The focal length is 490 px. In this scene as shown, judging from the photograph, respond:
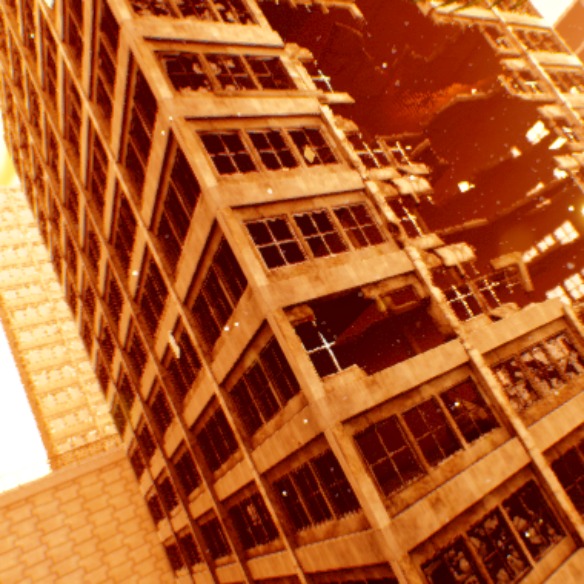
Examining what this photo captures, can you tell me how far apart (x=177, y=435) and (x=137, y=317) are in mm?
5286

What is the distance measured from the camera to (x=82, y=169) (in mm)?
23070

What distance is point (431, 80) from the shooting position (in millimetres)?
28265

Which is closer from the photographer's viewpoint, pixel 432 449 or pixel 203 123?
pixel 203 123

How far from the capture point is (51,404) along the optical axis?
5973cm

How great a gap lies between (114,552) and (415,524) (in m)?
45.2

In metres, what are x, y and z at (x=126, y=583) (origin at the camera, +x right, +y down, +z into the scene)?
(-15.23, 27.14, 44.98)

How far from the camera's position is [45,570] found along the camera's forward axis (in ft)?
143

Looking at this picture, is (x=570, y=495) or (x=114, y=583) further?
(x=114, y=583)

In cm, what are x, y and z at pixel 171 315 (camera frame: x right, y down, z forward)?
(-420, 91, 1772)

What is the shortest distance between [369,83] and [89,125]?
1395 cm

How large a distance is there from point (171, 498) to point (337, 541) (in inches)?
655

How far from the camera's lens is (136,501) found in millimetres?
48812

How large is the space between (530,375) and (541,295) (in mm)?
20793

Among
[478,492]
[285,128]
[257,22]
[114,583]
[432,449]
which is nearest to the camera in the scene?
[478,492]

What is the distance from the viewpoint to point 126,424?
31.5 m

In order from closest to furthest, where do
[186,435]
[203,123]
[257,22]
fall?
[203,123], [257,22], [186,435]

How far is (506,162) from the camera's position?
86.5 feet

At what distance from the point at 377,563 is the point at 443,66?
26.2 m

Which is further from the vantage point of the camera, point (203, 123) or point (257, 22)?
point (257, 22)

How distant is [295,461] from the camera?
12.6 metres

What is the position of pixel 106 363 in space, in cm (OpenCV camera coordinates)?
(-1086, 434, 2974)

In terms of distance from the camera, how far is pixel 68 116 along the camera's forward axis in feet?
76.2
